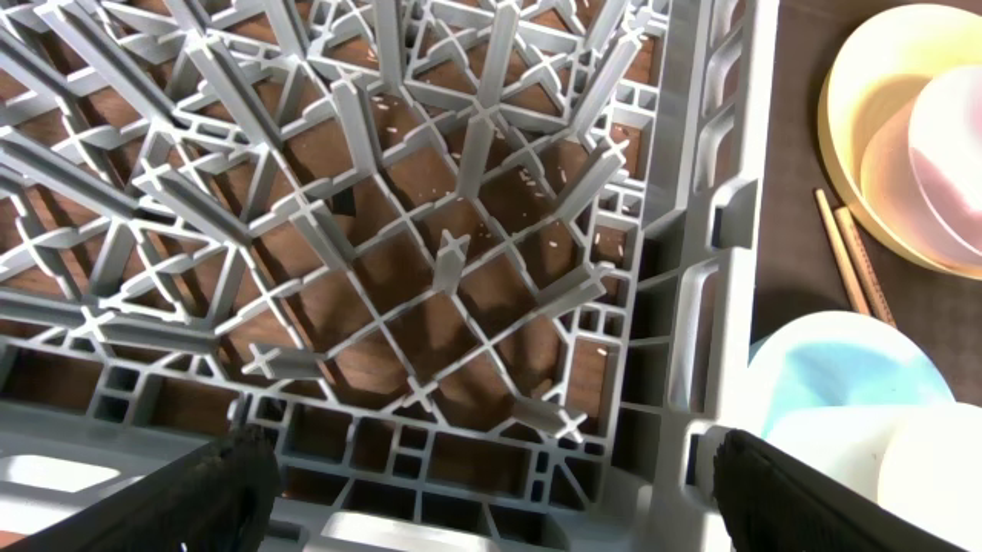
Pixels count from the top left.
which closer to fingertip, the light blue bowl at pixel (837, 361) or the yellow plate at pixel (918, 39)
light blue bowl
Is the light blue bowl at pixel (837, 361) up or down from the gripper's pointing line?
down
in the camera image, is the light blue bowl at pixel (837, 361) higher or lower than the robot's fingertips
higher
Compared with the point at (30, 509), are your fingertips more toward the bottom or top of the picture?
top
